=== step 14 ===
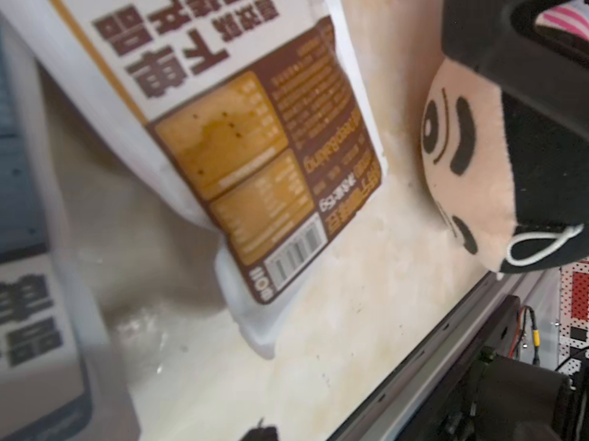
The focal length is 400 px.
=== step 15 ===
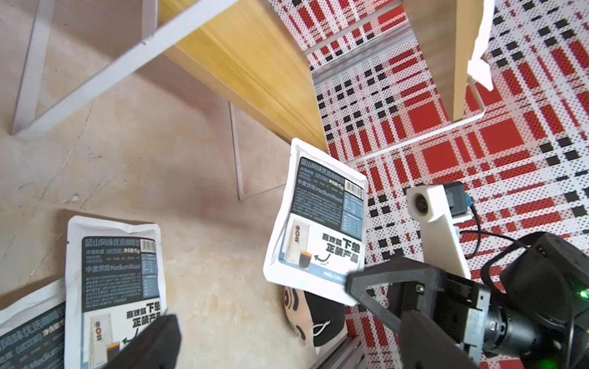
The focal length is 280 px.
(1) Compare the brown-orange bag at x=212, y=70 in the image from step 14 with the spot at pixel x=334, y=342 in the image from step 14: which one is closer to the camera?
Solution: brown-orange bag at x=212, y=70 in the image from step 14
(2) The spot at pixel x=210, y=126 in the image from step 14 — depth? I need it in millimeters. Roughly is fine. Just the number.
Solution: 103
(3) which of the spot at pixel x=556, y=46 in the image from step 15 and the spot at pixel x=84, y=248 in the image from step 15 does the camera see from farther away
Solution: spot at pixel x=556, y=46 in the image from step 15
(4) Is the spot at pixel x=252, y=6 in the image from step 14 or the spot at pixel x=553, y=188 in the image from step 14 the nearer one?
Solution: spot at pixel x=252, y=6 in the image from step 14
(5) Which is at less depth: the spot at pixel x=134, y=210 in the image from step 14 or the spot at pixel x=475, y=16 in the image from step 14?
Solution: spot at pixel x=475, y=16 in the image from step 14
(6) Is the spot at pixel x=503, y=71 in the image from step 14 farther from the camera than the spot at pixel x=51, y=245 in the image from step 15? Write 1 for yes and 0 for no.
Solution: 0
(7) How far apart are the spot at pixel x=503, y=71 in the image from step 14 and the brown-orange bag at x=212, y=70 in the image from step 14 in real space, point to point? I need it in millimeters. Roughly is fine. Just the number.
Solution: 66
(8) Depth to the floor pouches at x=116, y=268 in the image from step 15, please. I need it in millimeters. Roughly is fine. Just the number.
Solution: 242
